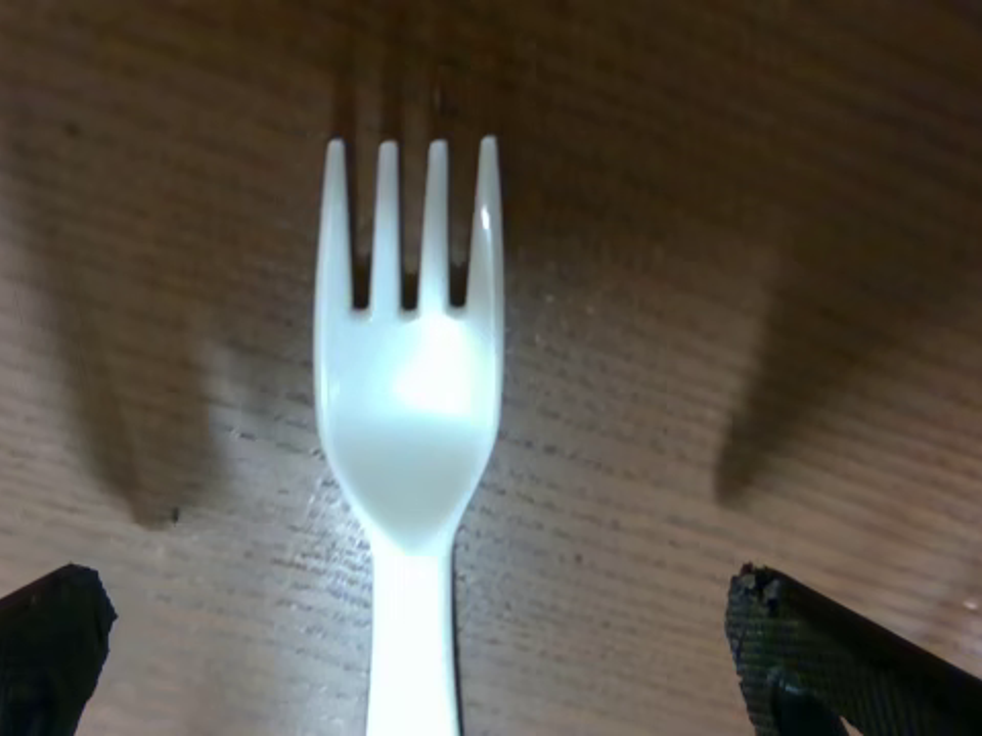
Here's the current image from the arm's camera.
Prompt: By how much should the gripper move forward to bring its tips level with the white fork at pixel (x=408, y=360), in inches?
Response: Roughly 0.3 in ahead of the tips.

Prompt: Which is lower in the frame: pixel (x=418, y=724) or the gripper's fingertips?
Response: In the frame, pixel (x=418, y=724) appears lower than the gripper's fingertips.

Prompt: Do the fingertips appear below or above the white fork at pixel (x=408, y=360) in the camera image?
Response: In the camera image, the fingertips are below the white fork at pixel (x=408, y=360).

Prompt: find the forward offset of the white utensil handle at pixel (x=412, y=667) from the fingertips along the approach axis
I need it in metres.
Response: Close to 0.015 m.

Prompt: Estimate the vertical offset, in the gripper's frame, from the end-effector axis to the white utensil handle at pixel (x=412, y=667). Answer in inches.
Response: Shift 1.2 in down.

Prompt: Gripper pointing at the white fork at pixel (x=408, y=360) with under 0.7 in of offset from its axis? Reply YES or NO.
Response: NO.

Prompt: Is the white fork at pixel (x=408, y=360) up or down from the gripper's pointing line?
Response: Shift up.

